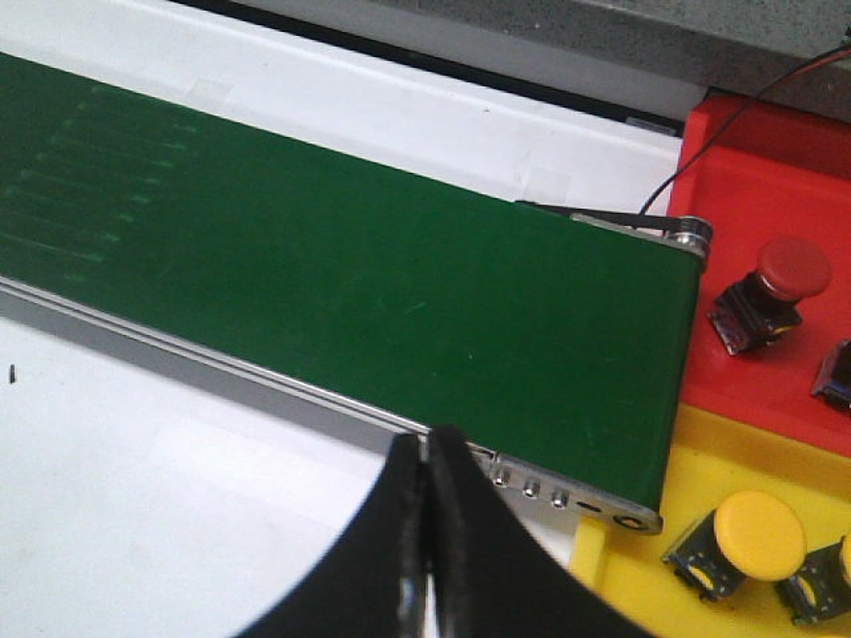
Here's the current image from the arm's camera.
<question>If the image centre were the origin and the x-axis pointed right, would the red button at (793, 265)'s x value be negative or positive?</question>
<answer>positive</answer>
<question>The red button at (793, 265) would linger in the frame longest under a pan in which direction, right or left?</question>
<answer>right</answer>
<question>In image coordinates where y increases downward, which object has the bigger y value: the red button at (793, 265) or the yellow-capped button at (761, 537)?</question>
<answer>the yellow-capped button</answer>
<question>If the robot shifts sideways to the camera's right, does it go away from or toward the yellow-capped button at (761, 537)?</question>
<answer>toward</answer>
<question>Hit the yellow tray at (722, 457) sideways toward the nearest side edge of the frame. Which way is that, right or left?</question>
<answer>right</answer>
